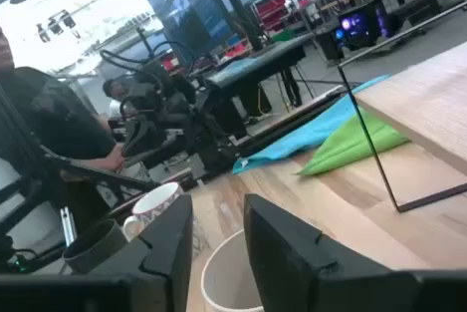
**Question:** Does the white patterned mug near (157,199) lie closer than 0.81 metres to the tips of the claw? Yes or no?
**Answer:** yes

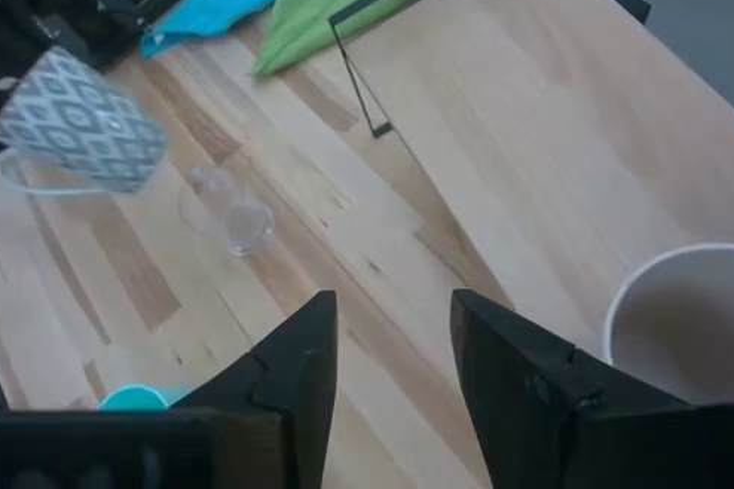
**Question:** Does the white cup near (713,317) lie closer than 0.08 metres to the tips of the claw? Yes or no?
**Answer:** no

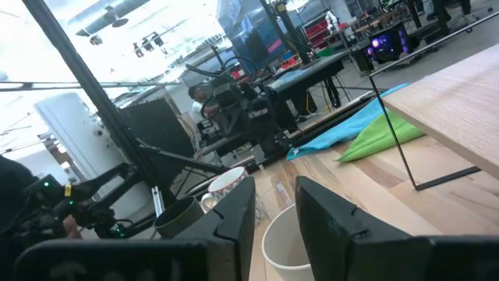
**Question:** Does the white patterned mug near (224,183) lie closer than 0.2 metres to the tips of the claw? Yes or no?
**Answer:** no

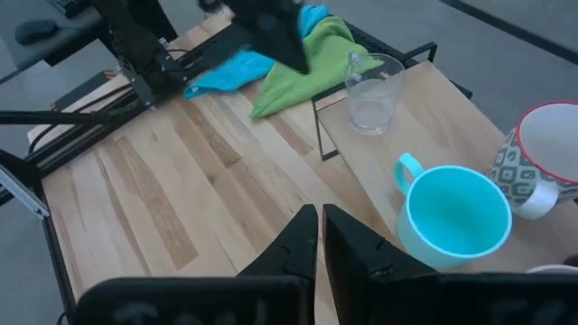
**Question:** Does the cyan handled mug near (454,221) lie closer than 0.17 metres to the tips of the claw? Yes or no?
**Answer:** no

